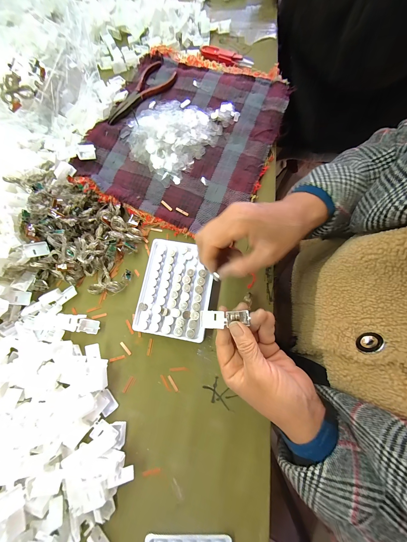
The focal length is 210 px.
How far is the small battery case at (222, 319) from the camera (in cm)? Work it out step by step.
Opposite edges: (200, 320), (250, 319)
Physical size ≈ 5.7 cm
Size in pixels = sqrt((250 - 200)^2 + (320 - 319)^2) = 50 px
Distance from the camera = focal length * physical size / size in pixels = 210 * 5.7 / 50 = 23.9 cm
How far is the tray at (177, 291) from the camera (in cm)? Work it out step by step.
Opposite edges: (186, 242), (168, 337)
Physical size ≈ 13.3 cm
Size in pixels = sqrt((186 - 168)^2 + (337 - 242)^2) = 97 px
Distance from the camera = focal length * physical size / size in pixels = 210 * 13.3 / 97 = 28.8 cm
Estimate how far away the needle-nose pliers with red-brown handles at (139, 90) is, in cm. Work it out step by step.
Opposite edges: (161, 64), (108, 118)
Physical size ≈ 13.7 cm
Size in pixels = sqrt((161 - 108)^2 + (118 - 64)^2) = 76 px
Distance from the camera = focal length * physical size / size in pixels = 210 * 13.7 / 76 = 37.9 cm
